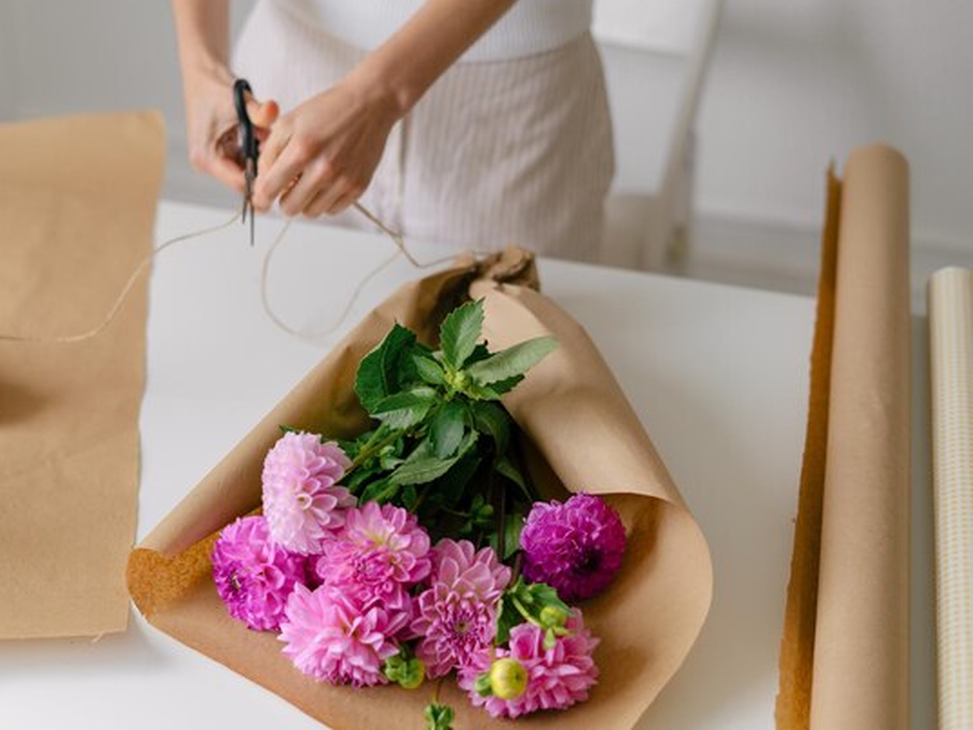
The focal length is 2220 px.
| object width the bouquet at x=426, y=537 | 0.9 ft |
